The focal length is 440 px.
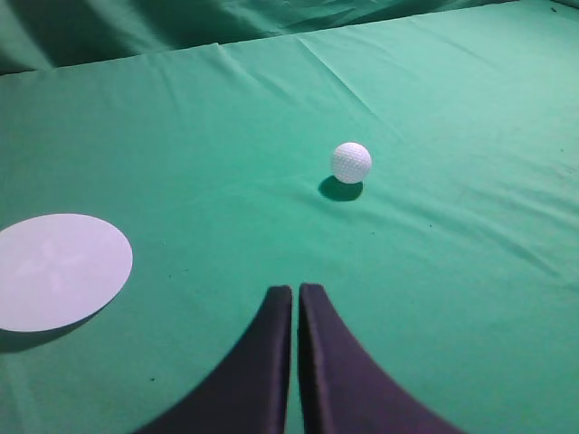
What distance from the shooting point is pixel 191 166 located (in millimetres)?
466

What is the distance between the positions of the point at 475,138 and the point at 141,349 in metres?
0.407

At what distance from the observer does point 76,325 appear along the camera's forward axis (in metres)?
0.321

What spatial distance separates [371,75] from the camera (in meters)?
0.629

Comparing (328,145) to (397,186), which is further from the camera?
(328,145)

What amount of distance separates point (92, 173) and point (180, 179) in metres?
0.092

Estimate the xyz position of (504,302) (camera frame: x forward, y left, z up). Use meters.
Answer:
(0.337, -0.161, -0.076)

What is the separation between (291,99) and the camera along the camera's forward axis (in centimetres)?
57.5

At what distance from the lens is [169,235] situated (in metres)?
0.390

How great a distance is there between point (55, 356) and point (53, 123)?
12.86 inches

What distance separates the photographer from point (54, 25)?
2.101 ft

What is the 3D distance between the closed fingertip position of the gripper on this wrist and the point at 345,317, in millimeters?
216

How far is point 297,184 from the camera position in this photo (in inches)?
17.41

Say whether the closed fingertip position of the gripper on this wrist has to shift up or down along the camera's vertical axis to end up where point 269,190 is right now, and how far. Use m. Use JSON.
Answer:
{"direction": "up", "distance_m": 0.043}

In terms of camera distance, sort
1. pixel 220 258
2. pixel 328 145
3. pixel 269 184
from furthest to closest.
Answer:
pixel 328 145 > pixel 269 184 > pixel 220 258

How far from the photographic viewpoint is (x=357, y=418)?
6.4 centimetres

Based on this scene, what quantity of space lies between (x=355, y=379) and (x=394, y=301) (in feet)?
0.900

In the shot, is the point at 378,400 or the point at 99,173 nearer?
the point at 378,400

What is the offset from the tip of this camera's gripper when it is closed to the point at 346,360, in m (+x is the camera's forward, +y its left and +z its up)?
(-0.039, -0.008, 0.003)

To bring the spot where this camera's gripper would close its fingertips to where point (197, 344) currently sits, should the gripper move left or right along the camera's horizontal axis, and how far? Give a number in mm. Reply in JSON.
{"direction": "left", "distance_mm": 66}

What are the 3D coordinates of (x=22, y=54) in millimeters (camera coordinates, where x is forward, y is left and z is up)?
(635, 378, 208)

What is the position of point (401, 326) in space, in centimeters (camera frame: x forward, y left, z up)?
(32.1, -8.0, -9.0)

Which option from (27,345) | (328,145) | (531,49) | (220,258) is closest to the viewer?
(27,345)

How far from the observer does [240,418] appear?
2.48 inches

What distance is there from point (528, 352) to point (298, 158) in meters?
0.273

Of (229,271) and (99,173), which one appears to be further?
(99,173)

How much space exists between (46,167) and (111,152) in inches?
2.55
